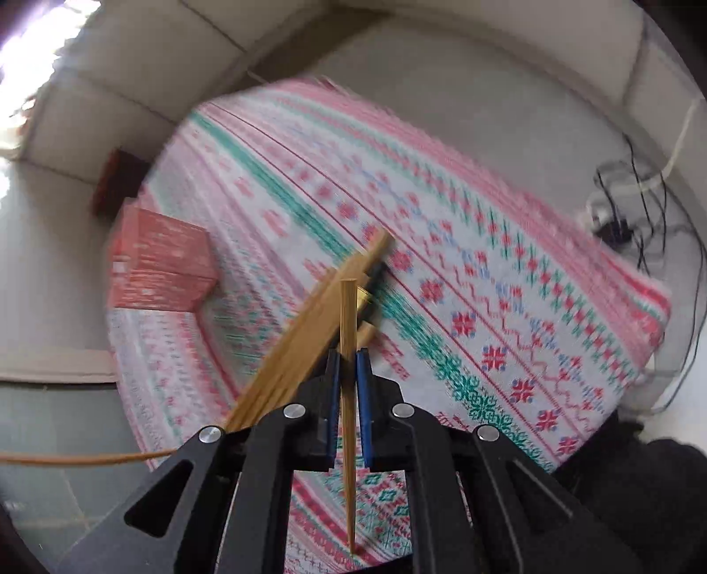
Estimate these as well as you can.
Q1. Need depth of the holder at (161, 265) from the camera. Tell me briefly.
A1. About 19.4 cm from the camera.

Q2. In this picture, how far from the camera is the surface at (241, 88)? Tell me briefly.
A2. 78.1 cm from the camera.

Q3. Guess how far the surface at (579, 333) is from the lens. Answer in a sentence.
A3. The camera is 11.8 cm from the surface at (579, 333).

Q4. depth from camera for the surface at (172, 401)
Tell me briefly.
A4. Approximately 27.9 cm.

